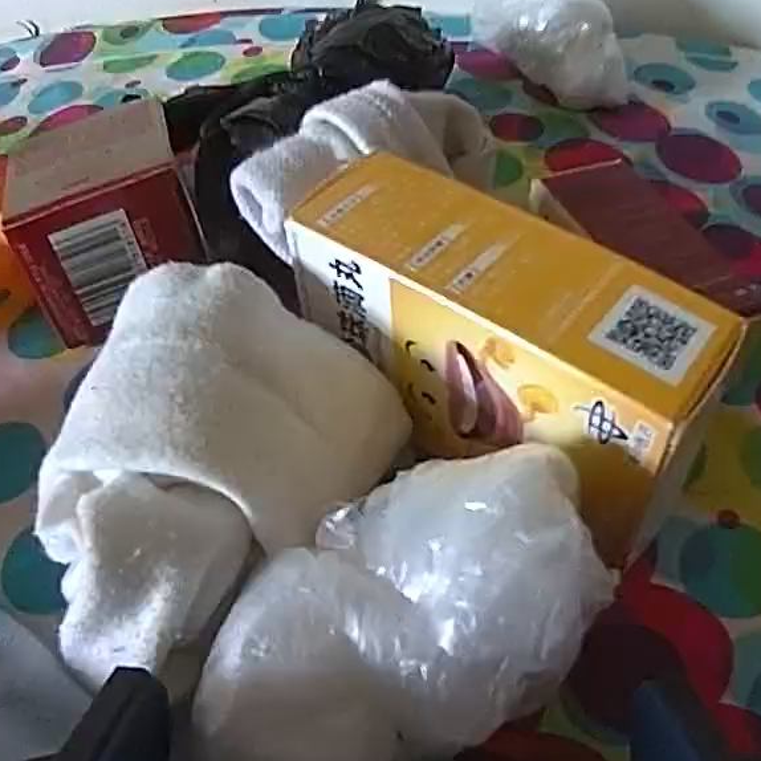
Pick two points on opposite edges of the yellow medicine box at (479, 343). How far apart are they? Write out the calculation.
Physical size ≈ 5.3 cm
Endpoints: (422, 446), (549, 222)
Size in pixels = √((549 − 422)² + (446 − 222)²) = 257 px
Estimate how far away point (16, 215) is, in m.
0.169
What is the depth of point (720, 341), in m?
0.131
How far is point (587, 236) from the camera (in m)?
0.180
